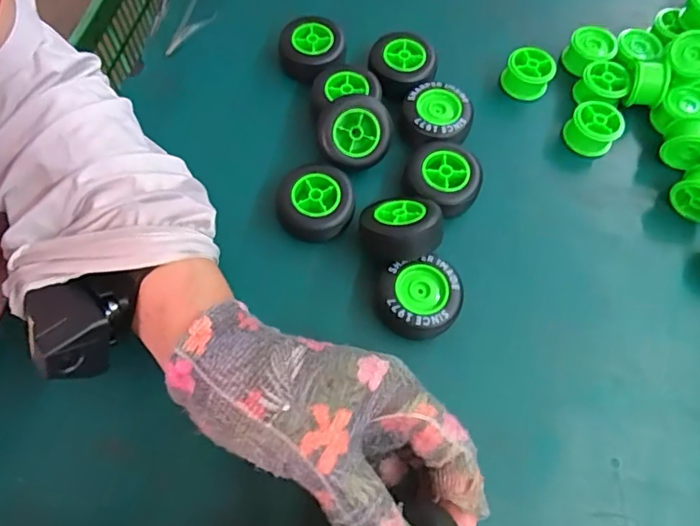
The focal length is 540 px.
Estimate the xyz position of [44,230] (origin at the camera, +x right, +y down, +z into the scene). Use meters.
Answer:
(-0.166, -0.018, 0.284)

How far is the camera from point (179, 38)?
409mm

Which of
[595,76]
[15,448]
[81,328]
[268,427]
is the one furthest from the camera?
[595,76]

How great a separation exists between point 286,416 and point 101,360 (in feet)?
0.328

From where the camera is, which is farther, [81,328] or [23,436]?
[23,436]

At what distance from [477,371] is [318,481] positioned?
143mm

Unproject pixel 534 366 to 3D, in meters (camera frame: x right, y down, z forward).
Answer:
(0.108, 0.061, 0.326)

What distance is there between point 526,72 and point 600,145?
2.94 inches

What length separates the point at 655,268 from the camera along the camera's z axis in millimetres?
358

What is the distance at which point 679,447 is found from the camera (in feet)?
1.027

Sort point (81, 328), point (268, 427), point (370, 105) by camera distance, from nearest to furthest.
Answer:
point (268, 427)
point (81, 328)
point (370, 105)

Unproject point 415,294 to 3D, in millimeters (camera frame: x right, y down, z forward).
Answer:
(38, 18, 317)

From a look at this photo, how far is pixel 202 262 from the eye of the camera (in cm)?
26.6

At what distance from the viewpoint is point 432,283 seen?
320 millimetres

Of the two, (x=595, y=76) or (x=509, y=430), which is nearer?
(x=509, y=430)

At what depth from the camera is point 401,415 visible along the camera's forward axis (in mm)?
236

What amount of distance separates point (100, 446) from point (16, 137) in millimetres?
177

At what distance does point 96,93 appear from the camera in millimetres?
310

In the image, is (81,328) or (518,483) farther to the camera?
(518,483)

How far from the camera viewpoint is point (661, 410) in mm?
319

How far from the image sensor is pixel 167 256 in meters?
0.255

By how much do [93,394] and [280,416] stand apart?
0.453ft
